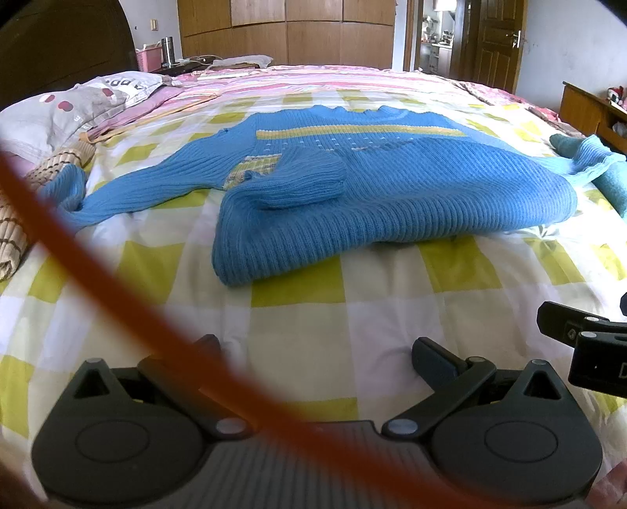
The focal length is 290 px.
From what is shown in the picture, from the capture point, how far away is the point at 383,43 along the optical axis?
1.77 metres

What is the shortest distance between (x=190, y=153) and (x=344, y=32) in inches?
88.88

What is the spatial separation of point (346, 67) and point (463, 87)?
1.659ft

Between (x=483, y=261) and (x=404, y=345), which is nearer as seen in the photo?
(x=404, y=345)

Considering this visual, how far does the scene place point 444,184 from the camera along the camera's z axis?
0.767ft

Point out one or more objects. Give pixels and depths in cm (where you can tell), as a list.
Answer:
- small blue knit sweater (353, 196)
- rolled mat (9, 236)
- checked bedsheet (314, 313): 16.6 cm
- orange cable (118, 298)

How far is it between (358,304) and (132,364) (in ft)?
0.45

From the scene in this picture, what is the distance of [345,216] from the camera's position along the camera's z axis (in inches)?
7.35

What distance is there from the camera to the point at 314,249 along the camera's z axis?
0.18m

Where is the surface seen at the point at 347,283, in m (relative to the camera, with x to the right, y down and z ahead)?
(0.020, 0.008, 0.180)

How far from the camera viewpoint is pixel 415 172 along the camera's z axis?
248 millimetres

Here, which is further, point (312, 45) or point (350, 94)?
point (312, 45)

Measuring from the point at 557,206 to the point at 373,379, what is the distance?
245 millimetres

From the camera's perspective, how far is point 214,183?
0.26m

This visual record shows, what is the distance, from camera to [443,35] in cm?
390.9

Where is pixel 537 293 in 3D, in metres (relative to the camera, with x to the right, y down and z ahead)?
(0.162, 0.016, 0.169)

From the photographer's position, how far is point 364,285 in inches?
7.03

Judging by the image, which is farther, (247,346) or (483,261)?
(483,261)
